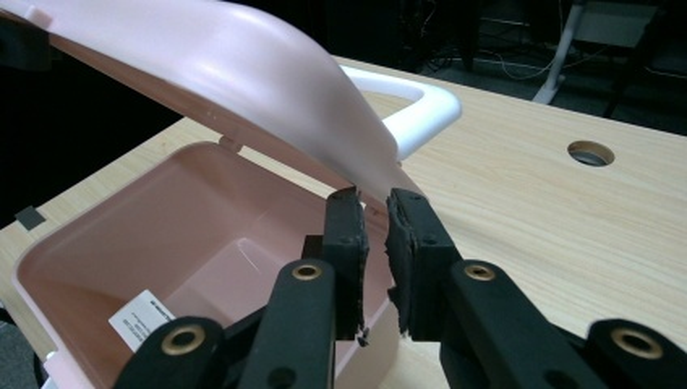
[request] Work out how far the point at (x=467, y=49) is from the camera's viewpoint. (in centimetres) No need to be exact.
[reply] About 178 centimetres
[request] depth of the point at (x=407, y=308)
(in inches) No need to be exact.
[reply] About 3 inches
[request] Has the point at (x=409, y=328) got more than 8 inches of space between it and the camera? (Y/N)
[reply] N
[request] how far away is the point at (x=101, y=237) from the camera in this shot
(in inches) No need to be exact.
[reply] About 10 inches
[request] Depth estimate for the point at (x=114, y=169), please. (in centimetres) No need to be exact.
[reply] About 49 centimetres
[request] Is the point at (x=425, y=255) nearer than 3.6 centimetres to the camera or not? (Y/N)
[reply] N
